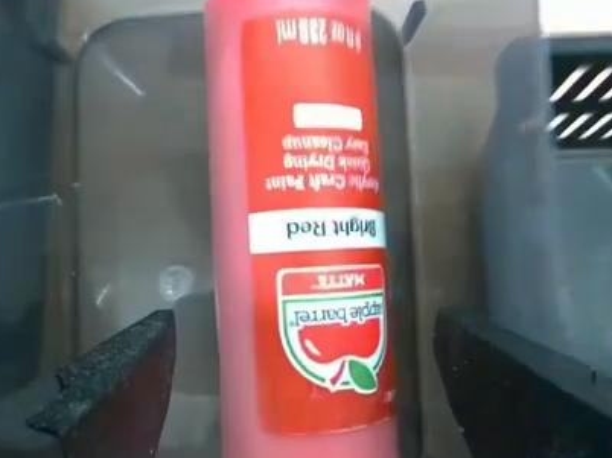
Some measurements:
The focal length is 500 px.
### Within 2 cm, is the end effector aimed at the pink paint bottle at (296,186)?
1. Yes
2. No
2. No

